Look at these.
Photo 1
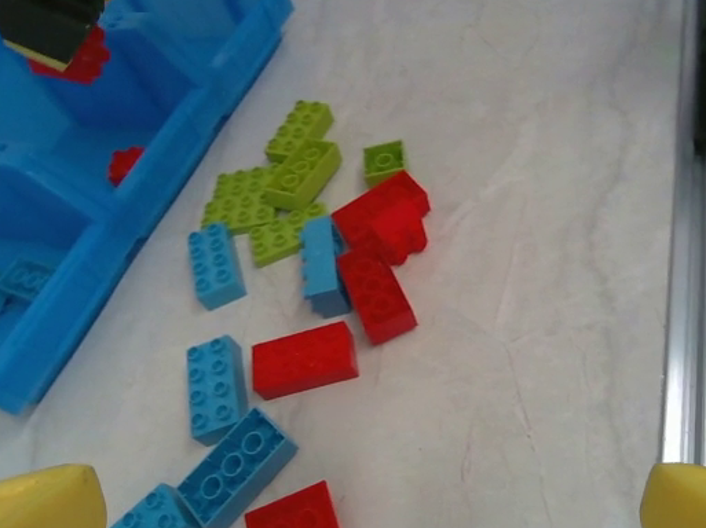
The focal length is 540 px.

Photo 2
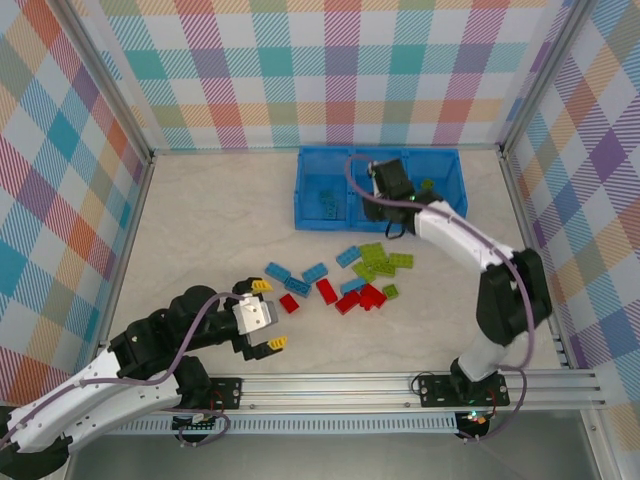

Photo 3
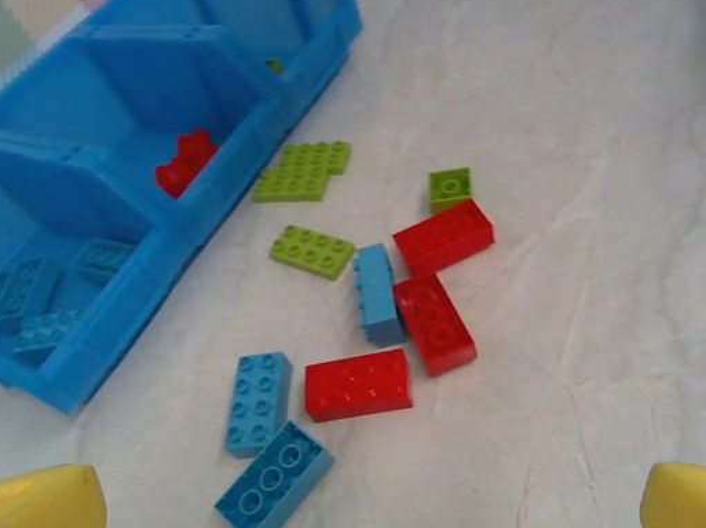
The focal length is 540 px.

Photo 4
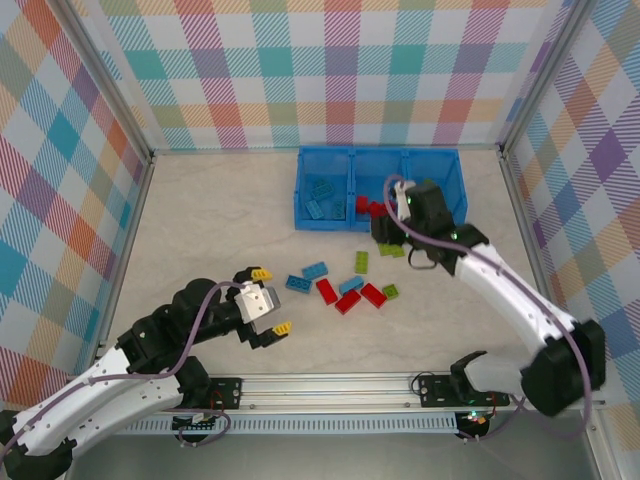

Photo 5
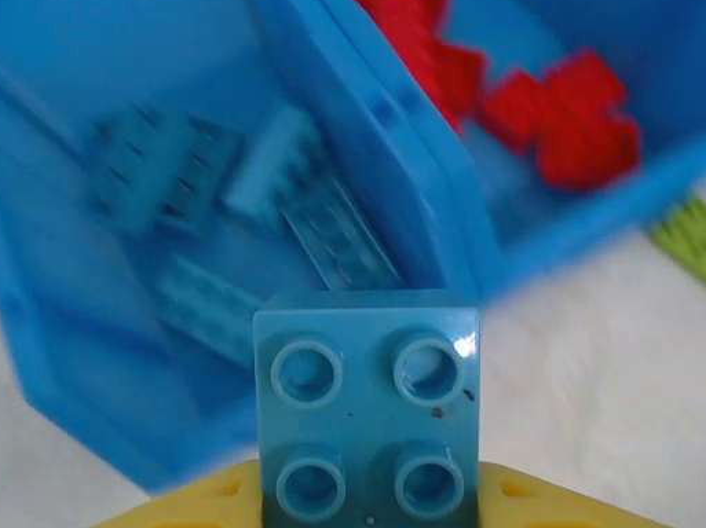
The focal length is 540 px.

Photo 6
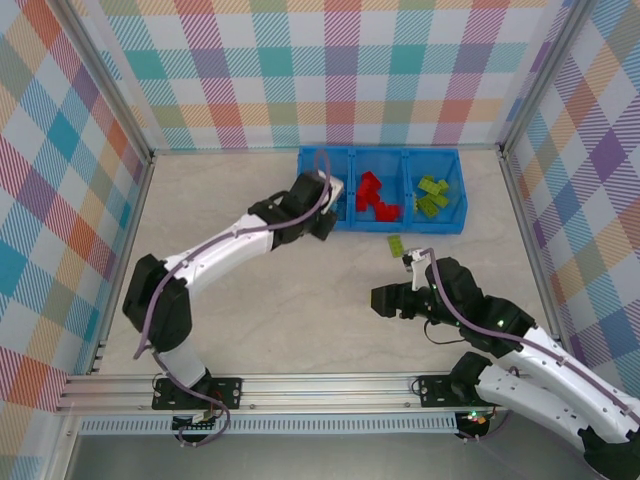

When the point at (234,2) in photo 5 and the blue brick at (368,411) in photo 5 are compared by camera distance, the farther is the point at (234,2) in photo 5.
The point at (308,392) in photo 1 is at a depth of three hundred thirty-seven millimetres.
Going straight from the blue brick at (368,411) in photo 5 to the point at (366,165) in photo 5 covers one hundred sixty-five millimetres.
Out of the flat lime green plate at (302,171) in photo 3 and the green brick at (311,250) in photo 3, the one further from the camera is the flat lime green plate.
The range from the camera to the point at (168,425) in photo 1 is three hundred fifty-two millimetres.
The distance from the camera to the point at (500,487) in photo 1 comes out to two hundred seventy-four millimetres.
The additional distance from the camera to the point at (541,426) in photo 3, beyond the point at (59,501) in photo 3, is two hundred fourteen millimetres.
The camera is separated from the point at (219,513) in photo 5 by seventy millimetres.
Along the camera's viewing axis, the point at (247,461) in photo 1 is three hundred three millimetres out.
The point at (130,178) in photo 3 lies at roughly three hundred ninety-five millimetres from the camera.
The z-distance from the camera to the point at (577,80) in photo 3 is four hundred sixty-nine millimetres.
